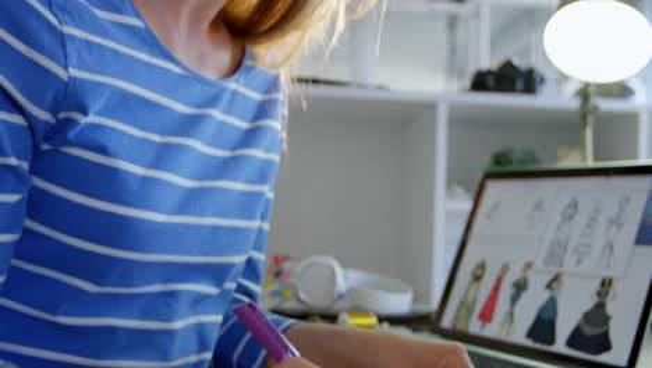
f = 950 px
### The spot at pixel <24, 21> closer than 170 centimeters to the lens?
Yes

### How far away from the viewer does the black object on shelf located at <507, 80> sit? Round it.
About 172 centimeters

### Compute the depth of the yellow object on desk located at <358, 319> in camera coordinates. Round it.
About 128 centimeters

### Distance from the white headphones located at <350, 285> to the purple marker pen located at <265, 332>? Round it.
About 51 centimeters

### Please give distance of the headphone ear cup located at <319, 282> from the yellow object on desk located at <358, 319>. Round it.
About 16 centimeters

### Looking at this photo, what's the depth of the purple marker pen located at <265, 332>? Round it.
About 98 centimeters

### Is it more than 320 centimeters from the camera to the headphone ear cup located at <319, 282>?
No

